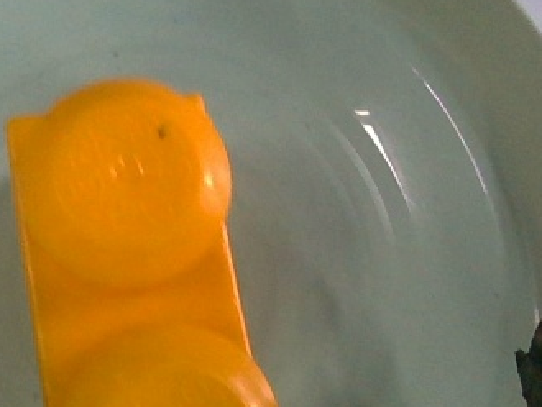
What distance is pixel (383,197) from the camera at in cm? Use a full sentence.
The camera sees pixel (383,197) at a depth of 14.2 cm.
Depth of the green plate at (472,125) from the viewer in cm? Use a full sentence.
Relative to the camera, the green plate at (472,125) sits at a depth of 14.7 cm.
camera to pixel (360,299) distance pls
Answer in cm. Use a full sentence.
From the viewpoint of this photo, pixel (360,299) is 13.8 cm away.
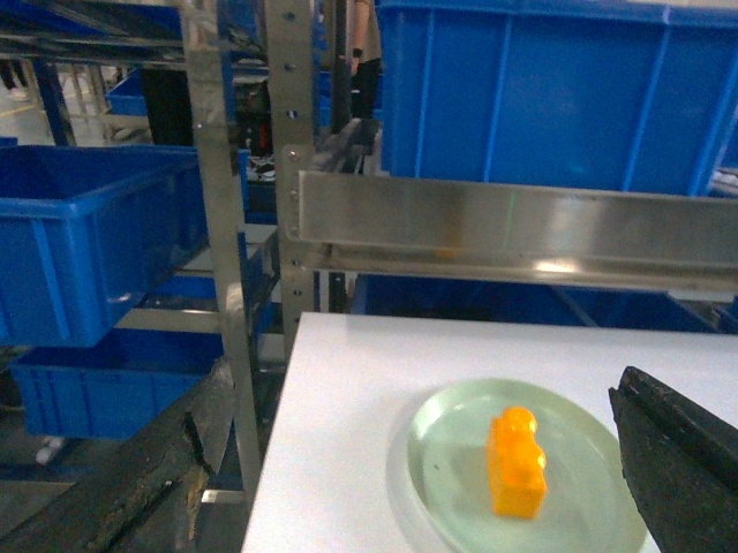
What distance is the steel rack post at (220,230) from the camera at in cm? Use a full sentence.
The camera sees the steel rack post at (220,230) at a depth of 59.0 cm.
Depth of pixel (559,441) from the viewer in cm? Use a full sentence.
Relative to the camera, pixel (559,441) sits at a depth of 39.5 cm.
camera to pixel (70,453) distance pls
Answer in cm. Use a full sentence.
From the viewpoint of this photo, pixel (70,453) is 94.7 cm away.
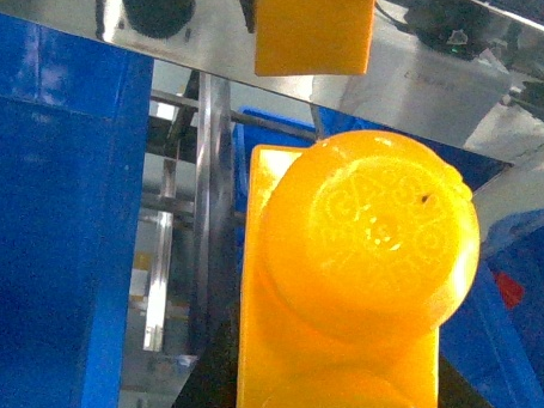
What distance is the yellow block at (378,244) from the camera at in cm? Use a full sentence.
The camera sees the yellow block at (378,244) at a depth of 5.9 cm.
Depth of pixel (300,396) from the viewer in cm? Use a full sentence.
Relative to the camera, pixel (300,396) sits at a depth of 6.4 cm.
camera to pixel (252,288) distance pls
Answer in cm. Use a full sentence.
From the viewpoint of this photo, pixel (252,288) is 6.9 cm away.
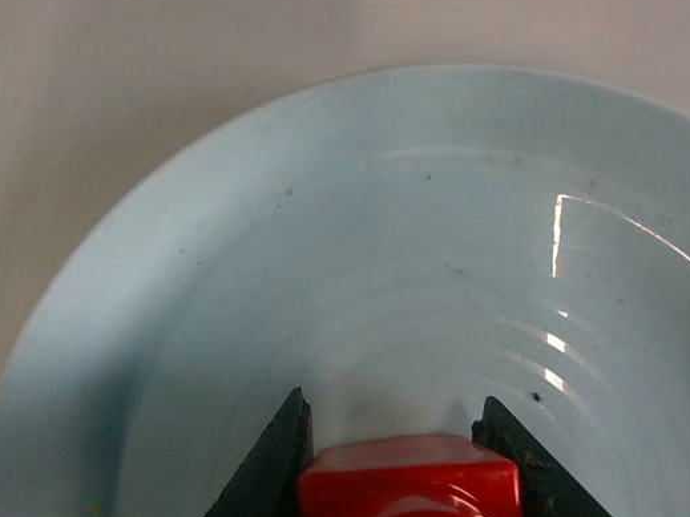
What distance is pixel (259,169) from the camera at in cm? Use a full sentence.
The camera sees pixel (259,169) at a depth of 11.7 cm.
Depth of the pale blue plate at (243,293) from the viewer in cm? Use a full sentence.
Relative to the camera, the pale blue plate at (243,293) sits at a depth of 11.7 cm.
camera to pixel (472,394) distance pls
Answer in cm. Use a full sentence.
From the viewpoint of this photo, pixel (472,394) is 11.0 cm away.
